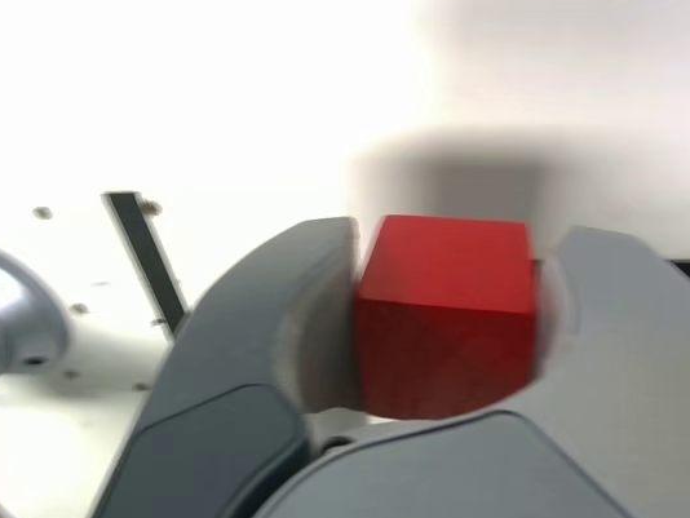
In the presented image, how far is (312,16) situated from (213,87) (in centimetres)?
5.1

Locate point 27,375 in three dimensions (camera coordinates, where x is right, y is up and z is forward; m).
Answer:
(-0.224, -0.082, 0.357)

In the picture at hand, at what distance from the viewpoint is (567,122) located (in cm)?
19.0

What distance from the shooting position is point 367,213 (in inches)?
9.06

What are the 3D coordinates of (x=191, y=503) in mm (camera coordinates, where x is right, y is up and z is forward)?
(-19, -30, 61)

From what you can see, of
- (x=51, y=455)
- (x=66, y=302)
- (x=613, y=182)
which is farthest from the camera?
(x=51, y=455)

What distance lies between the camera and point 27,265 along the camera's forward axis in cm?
29.0

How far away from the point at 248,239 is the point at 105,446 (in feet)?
0.840

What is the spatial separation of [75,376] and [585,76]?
0.351m

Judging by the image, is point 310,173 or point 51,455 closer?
point 310,173

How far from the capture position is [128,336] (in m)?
0.311

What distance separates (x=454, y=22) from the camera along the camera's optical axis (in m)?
0.178

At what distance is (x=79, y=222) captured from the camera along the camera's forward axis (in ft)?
0.866

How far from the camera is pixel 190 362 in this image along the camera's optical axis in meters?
0.081

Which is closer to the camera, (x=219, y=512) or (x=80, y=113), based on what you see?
(x=219, y=512)

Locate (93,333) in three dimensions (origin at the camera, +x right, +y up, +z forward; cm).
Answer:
(-15.7, -4.7, 31.6)

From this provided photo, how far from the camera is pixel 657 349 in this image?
69 mm

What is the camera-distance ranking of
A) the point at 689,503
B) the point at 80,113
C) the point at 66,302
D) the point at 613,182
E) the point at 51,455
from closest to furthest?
the point at 689,503 < the point at 613,182 < the point at 80,113 < the point at 66,302 < the point at 51,455

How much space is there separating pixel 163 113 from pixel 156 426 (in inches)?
7.07

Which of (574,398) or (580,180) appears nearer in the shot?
(574,398)

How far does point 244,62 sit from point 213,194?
0.065 metres

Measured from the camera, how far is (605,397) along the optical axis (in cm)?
6.3

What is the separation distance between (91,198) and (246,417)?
0.726 feet
